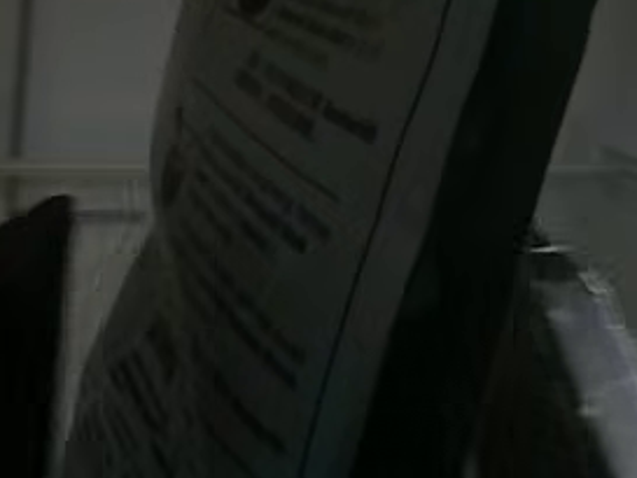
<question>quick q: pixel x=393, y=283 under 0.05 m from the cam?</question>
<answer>no</answer>
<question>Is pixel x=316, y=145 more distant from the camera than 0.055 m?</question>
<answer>yes</answer>
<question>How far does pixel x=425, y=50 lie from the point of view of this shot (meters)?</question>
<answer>0.066 m</answer>
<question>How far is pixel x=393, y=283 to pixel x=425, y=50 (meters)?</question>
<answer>0.017 m</answer>
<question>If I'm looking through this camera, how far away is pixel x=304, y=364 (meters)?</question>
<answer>0.074 m</answer>
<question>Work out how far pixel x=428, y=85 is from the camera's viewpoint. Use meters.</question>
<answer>0.065 m</answer>
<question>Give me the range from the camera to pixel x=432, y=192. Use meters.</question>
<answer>0.065 m</answer>
